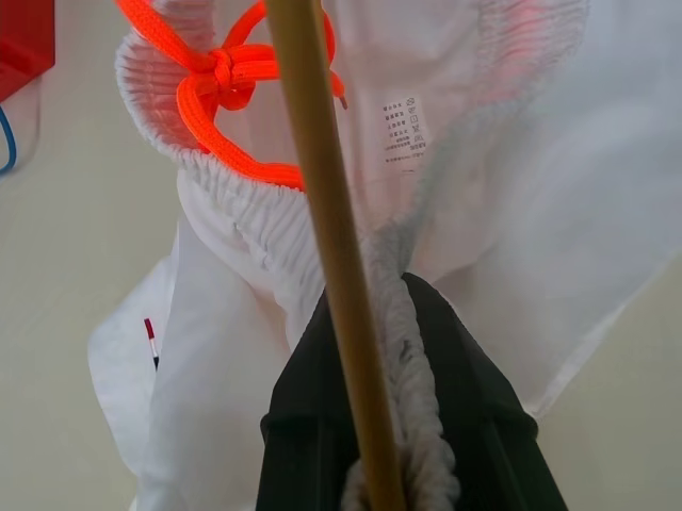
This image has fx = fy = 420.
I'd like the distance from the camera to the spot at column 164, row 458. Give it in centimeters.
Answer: The camera is 18.6 cm from the spot at column 164, row 458.
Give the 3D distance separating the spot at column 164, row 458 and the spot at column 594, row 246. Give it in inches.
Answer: The distance is about 7.9 in.
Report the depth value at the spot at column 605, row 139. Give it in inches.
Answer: I'd estimate 6.2 in.
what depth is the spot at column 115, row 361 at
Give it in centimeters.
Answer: It's 22.9 cm away.
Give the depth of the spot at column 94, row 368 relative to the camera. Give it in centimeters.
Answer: That's 23.8 cm.
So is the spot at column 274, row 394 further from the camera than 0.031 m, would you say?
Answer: yes
